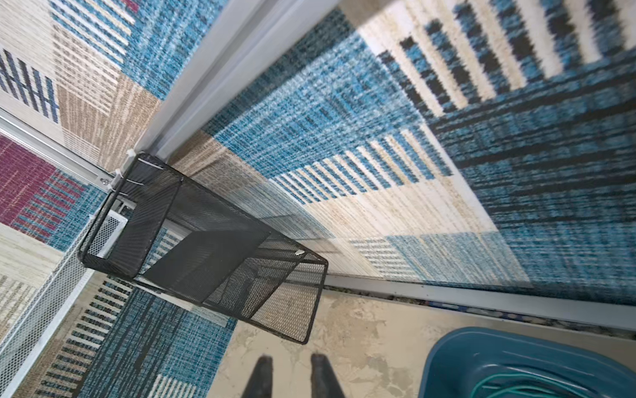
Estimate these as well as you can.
Relative to the camera, the surface at [447, 280] is deeper than the surface at [584, 99] by 0.237 m.
Taking depth into account, the surface at [408, 215] and the surface at [249, 0] are 0.261 m apart.
How much farther the surface at [189, 305] is than the surface at [576, 383] from the camera: 0.428 m.
The surface at [308, 37] sits 0.191 m from the camera.
The distance between the lens and the surface at [408, 215] is 0.328 m.
Looking through the camera, the surface at [249, 0] is about 0.120 m away.
The distance of the surface at [308, 37] from the surface at [447, 280] is about 0.349 m.
